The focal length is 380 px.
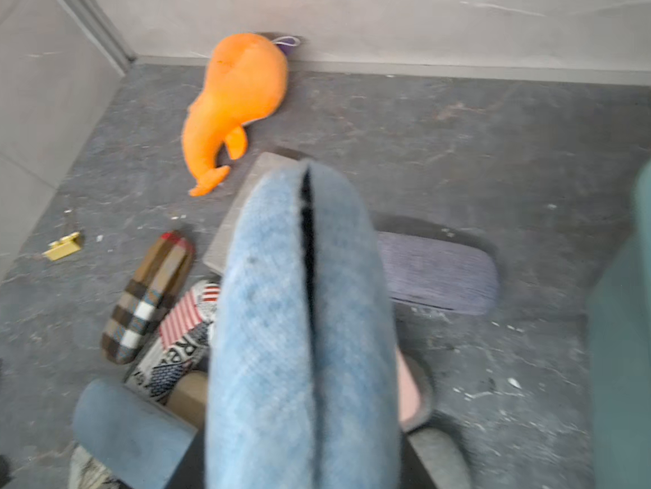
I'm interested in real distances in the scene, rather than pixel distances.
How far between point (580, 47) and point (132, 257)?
2.071 ft

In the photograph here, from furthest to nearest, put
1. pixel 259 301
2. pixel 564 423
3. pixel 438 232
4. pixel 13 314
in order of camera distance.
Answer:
pixel 13 314
pixel 438 232
pixel 564 423
pixel 259 301

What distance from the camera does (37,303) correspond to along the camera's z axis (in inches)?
21.20

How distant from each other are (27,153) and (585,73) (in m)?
0.857

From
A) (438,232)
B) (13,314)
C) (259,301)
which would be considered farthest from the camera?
(13,314)

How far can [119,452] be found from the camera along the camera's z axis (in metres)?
0.355

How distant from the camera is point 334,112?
53.1 centimetres

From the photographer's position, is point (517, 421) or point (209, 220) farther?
point (209, 220)

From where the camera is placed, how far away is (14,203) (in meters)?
0.622

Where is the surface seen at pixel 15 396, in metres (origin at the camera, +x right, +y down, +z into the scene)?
(-0.410, 0.185, 0.491)

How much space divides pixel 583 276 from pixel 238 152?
17.05 inches

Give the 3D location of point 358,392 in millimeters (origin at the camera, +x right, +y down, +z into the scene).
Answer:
(5, 22, 63)

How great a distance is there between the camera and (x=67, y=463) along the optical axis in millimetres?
441

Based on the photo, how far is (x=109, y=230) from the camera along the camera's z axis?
55.4 centimetres

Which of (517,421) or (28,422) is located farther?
(28,422)

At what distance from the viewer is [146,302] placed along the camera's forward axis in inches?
17.66

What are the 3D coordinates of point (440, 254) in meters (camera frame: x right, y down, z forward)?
(0.111, 0.007, 0.379)

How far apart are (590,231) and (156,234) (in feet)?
1.730

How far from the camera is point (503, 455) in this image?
348 millimetres

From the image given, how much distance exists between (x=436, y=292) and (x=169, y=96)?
55.0cm

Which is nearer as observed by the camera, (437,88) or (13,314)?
(437,88)

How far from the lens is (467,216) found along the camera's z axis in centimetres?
43.1

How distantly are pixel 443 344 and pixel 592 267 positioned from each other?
0.524 ft
